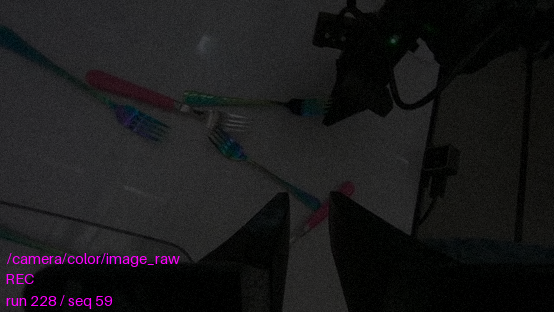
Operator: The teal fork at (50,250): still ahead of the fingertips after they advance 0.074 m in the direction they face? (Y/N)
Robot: Y
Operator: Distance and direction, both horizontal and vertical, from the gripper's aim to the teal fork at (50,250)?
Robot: left: 0.233 m / down: 0.121 m
